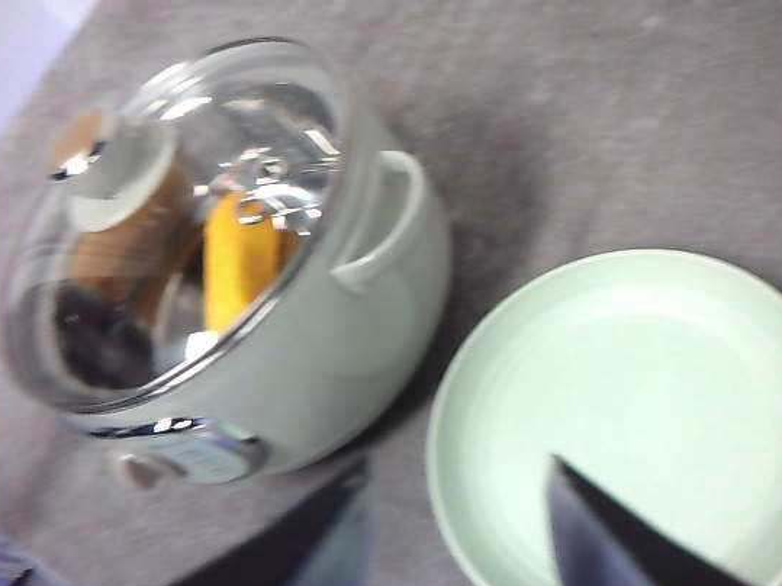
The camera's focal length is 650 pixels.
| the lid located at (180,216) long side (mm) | 232 |
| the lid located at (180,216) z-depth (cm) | 44 |
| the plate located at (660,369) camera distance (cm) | 35 |
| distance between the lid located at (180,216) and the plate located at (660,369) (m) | 0.32 |
